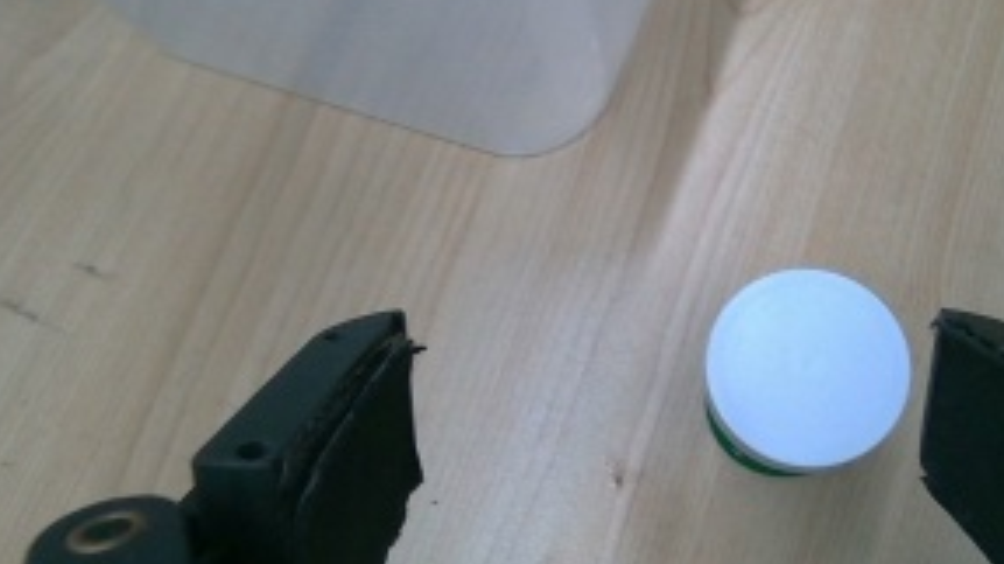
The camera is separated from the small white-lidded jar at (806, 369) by 151 mm.
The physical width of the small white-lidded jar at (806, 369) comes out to 41 mm.
